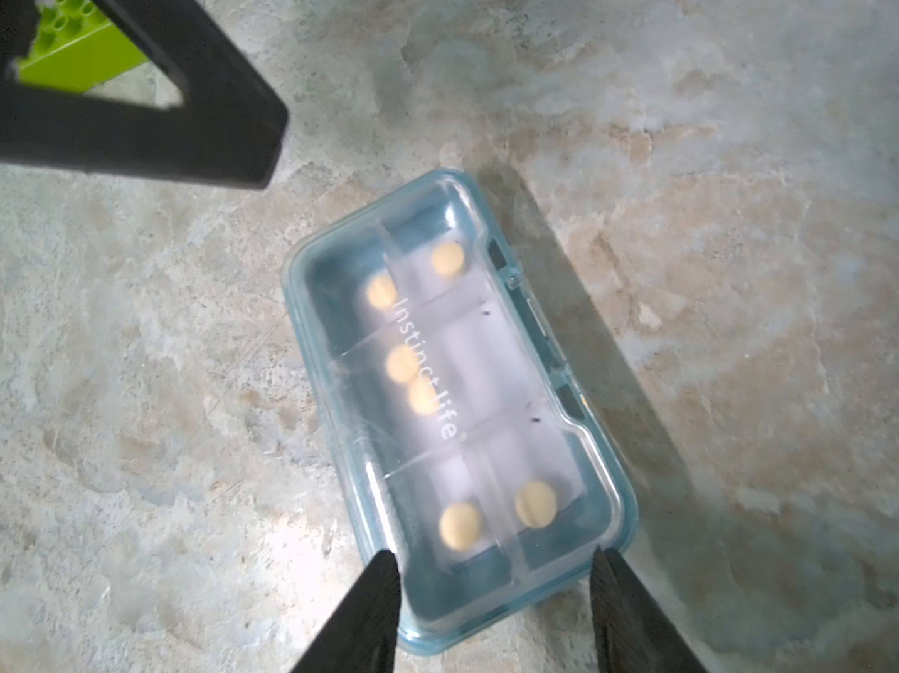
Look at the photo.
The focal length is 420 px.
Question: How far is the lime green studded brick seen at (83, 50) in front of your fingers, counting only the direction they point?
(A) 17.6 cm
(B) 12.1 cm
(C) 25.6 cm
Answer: (A)

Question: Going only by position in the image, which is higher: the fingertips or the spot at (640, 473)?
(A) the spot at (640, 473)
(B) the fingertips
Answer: (A)

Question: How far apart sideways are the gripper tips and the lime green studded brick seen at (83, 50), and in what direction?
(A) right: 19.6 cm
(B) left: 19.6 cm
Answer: (B)

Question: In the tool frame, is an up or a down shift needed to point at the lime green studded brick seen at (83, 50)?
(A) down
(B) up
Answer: (B)

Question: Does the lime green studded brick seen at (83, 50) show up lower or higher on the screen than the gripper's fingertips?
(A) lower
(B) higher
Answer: (B)

